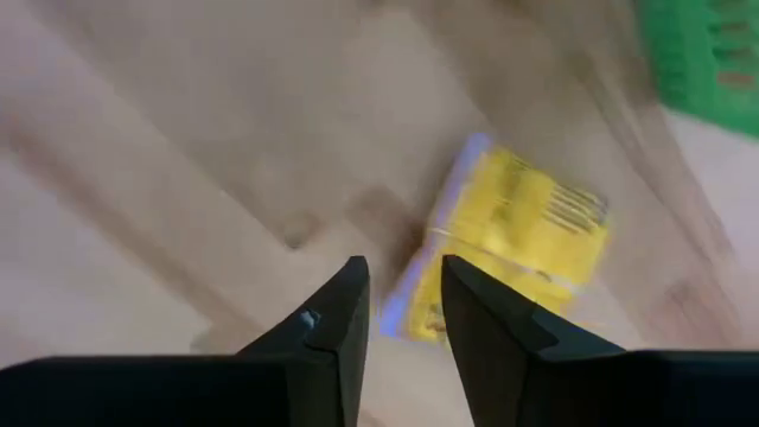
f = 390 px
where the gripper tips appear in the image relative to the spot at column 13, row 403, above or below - Above.
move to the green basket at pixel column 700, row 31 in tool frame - Right by 89 millimetres, up by 66 millimetres, forward by 33 millimetres.
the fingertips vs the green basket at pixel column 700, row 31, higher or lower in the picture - Lower.
